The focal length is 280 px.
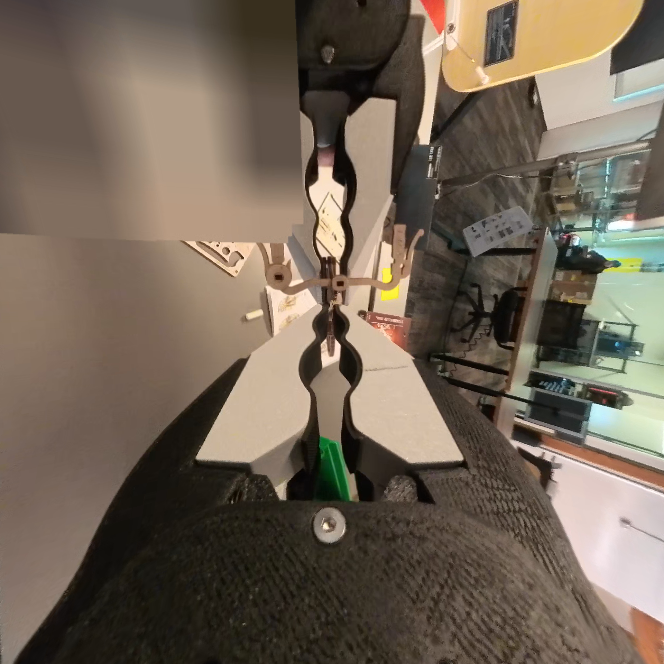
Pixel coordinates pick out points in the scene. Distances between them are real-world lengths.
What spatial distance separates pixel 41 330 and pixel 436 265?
8.284 feet

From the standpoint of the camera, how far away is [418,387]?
85 millimetres

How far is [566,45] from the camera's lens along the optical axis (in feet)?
1.275

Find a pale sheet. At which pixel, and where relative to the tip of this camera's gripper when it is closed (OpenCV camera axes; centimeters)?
(497, 230), offset (131.9, -79.6, 206.2)

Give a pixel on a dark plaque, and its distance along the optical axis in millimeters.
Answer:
(500, 34), 416 millimeters

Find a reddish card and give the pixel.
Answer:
[389, 329]

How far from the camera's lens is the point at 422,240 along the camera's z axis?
0.718 meters

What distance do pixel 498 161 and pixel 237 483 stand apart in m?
4.029

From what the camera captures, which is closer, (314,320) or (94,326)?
(314,320)

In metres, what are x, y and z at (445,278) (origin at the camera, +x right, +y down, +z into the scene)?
(1.056, -0.493, 2.590)

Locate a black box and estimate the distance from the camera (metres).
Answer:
(422,186), 0.699 metres

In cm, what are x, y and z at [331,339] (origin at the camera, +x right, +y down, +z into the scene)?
(-0.1, 0.5, 17.2)

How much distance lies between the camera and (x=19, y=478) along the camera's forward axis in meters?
0.286

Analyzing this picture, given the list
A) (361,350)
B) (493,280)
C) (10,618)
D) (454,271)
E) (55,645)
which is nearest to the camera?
(55,645)

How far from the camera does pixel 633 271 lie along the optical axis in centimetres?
467.8

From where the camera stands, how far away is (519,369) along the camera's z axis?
6.986ft

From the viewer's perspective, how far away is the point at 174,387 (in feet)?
1.248

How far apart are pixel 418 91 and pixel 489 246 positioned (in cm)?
246.4

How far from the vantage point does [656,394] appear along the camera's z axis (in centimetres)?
435.7

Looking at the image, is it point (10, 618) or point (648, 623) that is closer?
point (10, 618)

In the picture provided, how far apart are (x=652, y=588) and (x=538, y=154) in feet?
24.231
